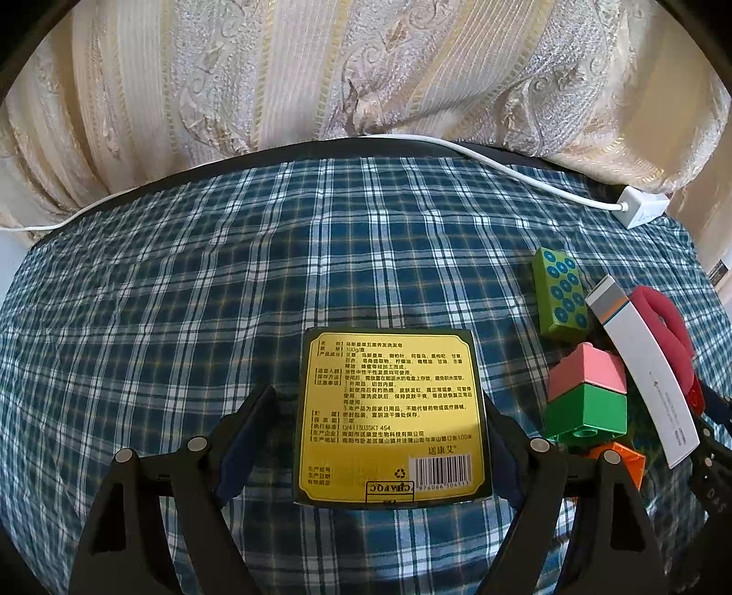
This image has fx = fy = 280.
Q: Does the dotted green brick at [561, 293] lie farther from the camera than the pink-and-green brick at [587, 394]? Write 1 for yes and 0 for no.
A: 1
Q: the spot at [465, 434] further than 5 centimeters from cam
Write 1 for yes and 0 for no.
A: 1
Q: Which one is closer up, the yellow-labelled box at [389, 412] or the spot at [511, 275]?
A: yellow-labelled box at [389, 412]
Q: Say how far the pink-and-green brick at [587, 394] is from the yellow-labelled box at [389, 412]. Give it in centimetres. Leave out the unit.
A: 8.5
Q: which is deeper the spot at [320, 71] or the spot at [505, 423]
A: spot at [320, 71]
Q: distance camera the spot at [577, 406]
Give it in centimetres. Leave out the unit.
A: 8.9
